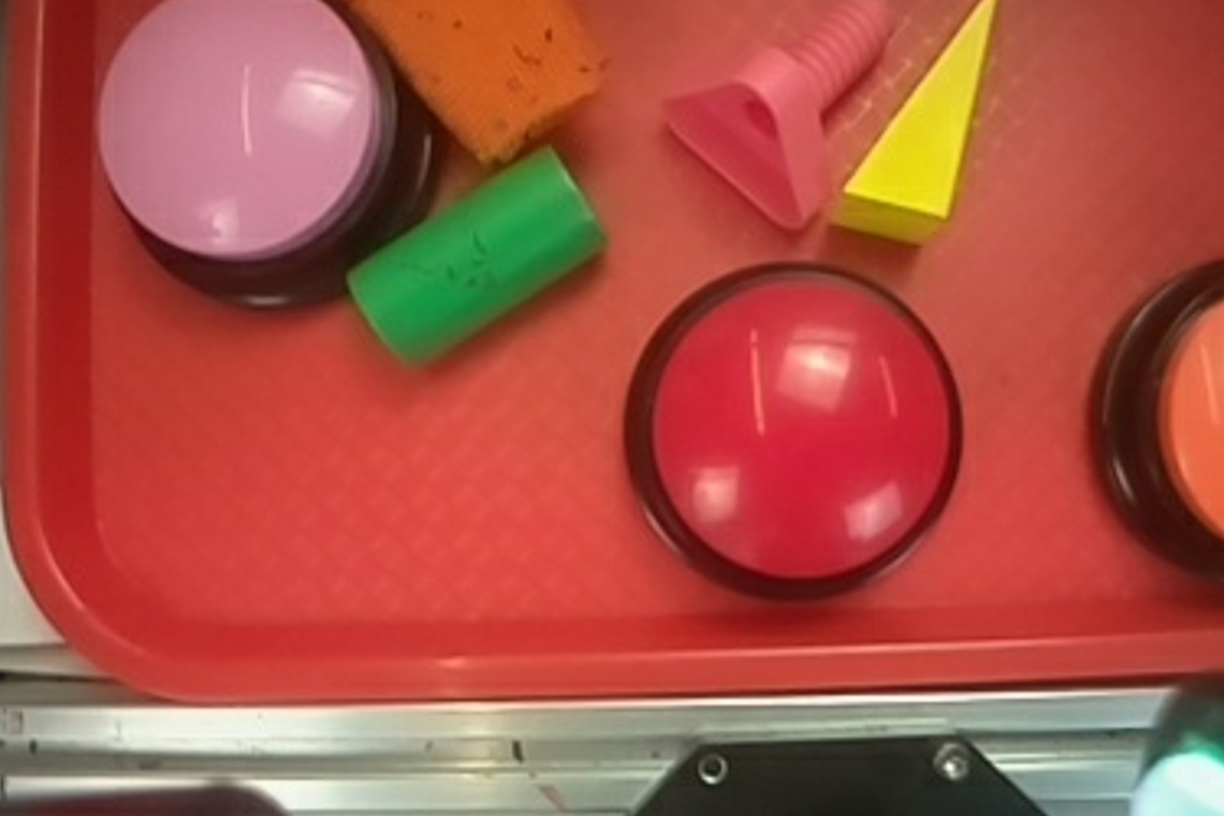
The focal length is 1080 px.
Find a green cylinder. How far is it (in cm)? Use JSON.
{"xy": [474, 256], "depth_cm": 26.6}
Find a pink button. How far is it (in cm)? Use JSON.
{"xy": [246, 128], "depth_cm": 25.8}
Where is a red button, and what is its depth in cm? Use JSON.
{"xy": [794, 425], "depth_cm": 25.9}
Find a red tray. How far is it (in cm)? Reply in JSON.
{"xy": [239, 612], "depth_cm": 28.3}
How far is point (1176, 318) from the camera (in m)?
0.27
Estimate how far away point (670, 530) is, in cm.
27.0
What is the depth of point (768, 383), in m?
0.26
